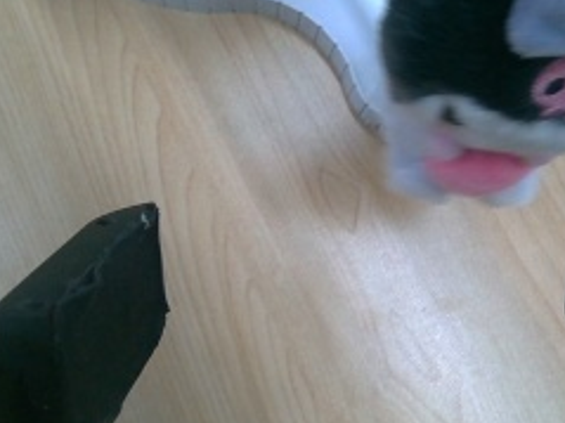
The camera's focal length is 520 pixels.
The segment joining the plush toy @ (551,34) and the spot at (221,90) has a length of 158 millimeters.
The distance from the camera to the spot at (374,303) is 224 millimeters.
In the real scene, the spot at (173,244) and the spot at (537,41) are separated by 166 millimeters, point to point.
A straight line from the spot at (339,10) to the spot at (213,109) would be 72 millimeters long.
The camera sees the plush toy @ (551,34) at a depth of 96 millimeters.
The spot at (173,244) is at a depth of 224 millimeters.
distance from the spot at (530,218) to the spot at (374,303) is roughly 84 millimeters
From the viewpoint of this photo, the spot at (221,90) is 231 millimeters away.
